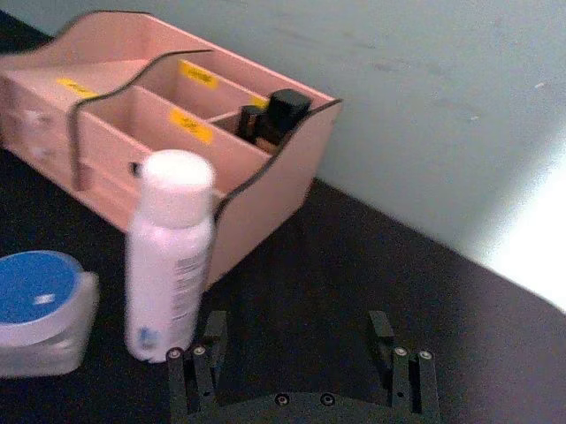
Estimate depth: the spot at 73,141. In cm, please. Round it. Spell it out. -> thirty-one centimetres
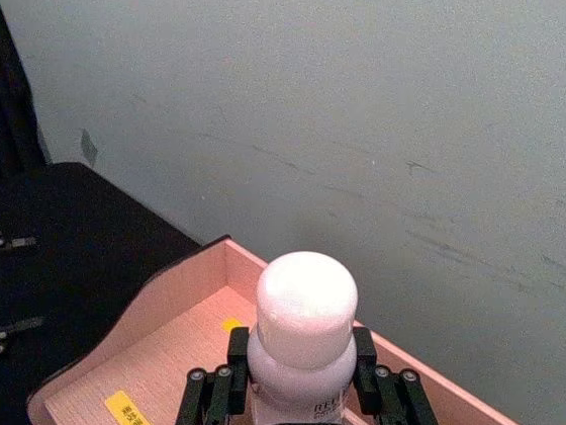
Estimate depth: the spot at 476,241. In cm, please. Round it. Spell it out. -> thirty centimetres
